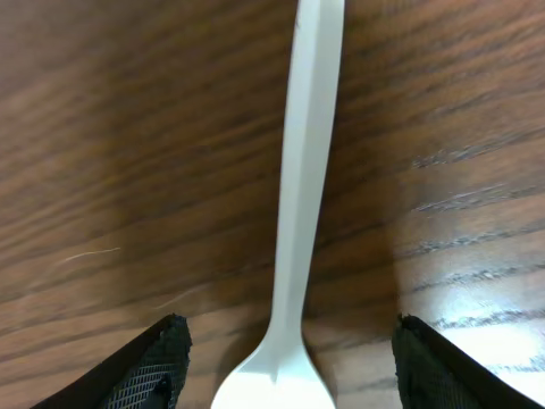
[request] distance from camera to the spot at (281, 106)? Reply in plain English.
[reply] In this image, the depth of the spot at (281, 106) is roughly 90 mm.
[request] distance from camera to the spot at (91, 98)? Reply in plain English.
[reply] In this image, the depth of the spot at (91, 98) is roughly 99 mm.
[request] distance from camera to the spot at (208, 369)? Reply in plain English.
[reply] In this image, the depth of the spot at (208, 369) is roughly 111 mm.
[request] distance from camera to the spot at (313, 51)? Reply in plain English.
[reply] In this image, the depth of the spot at (313, 51) is roughly 83 mm.
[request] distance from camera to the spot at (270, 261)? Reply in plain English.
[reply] In this image, the depth of the spot at (270, 261) is roughly 100 mm.
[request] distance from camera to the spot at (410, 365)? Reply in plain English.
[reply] In this image, the depth of the spot at (410, 365) is roughly 81 mm.
